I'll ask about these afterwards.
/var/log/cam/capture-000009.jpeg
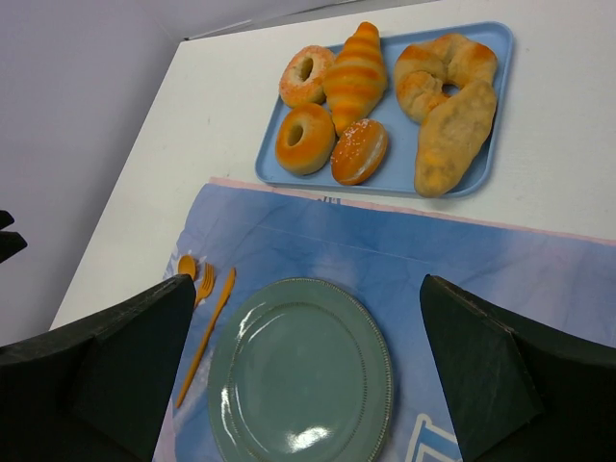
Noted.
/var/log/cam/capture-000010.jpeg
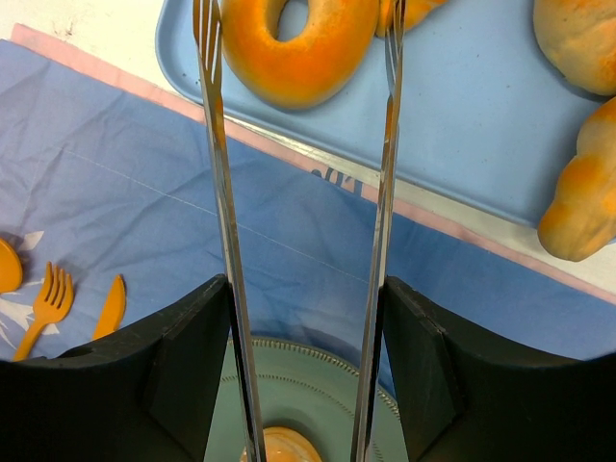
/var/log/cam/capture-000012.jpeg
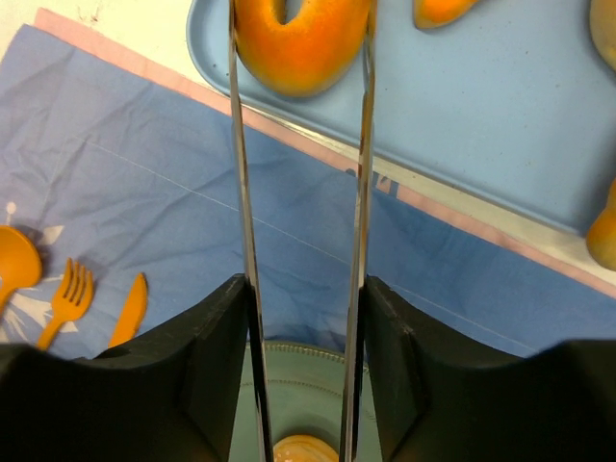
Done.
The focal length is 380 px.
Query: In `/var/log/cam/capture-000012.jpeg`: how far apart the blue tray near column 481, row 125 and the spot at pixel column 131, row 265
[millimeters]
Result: Approximately 228 millimetres.
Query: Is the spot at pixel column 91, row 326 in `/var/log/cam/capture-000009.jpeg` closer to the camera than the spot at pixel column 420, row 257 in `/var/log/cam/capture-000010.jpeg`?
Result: Yes.
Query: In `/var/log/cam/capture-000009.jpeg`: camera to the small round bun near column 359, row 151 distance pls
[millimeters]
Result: Approximately 423 millimetres.
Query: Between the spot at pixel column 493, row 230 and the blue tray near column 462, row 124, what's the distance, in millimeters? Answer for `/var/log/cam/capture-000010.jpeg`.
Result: Approximately 68 millimetres.
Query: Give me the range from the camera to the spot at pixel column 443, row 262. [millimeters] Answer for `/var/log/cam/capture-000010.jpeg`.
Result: Approximately 237 millimetres.
